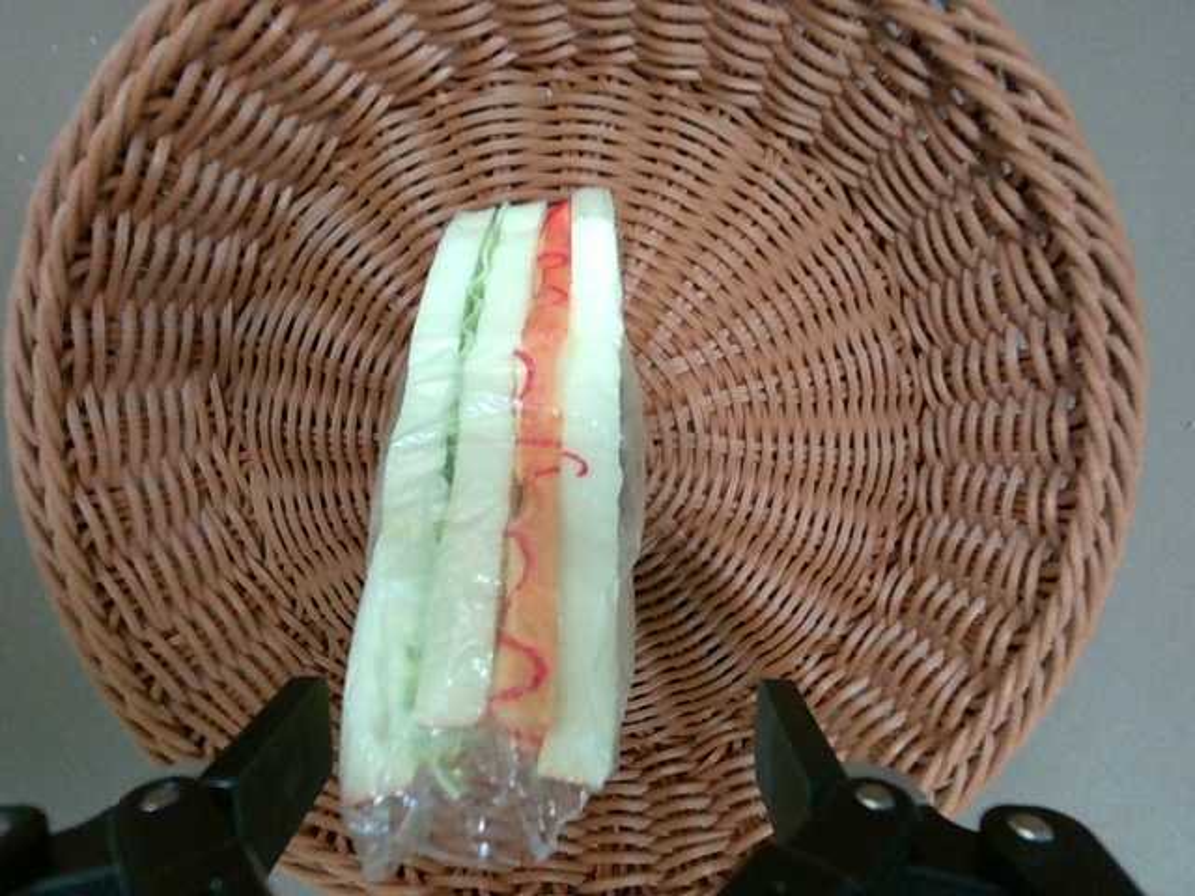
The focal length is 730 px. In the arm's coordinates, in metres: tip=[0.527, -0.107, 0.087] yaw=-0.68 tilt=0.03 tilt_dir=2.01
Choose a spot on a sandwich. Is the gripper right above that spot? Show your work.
Sandwich: pixel (503, 525)
Going straight down, the gripper lands at: (548, 689)
Error right in the picture ≈ -0.006 m
Error up in the picture ≈ 0.043 m
Picture right, in the arm's axes = (cos(yaw), sin(yaw)) = (cos(-0.68), sin(-0.68)) = (0.778, -0.629)
Picture up, in the arm's axes = (-sin(yaw), cos(yaw)) = (0.629, 0.778)
Move = error right · picture right + error up · picture up = -0.006 · (0.778, -0.629) + 0.043 · (0.629, 0.778) = (0.022, 0.037) m
Goal = tip + move = (0.527, -0.107) + (0.022, 0.037) = (0.549, -0.070) m
Length of the move = √(0.022² + 0.037²) = 0.043 m
Lined up (within 0.02 m)? 0.043 ≥ 0.02, so no
